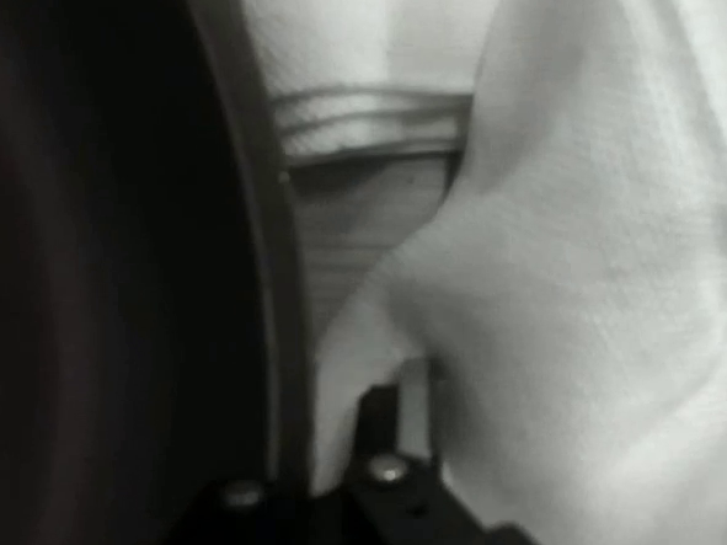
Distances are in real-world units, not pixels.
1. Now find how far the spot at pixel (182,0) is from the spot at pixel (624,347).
8.7cm.
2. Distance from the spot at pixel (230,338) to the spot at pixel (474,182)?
5.4cm.
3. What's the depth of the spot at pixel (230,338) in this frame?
14.1cm.
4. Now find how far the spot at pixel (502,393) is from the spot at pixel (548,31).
6.2cm.
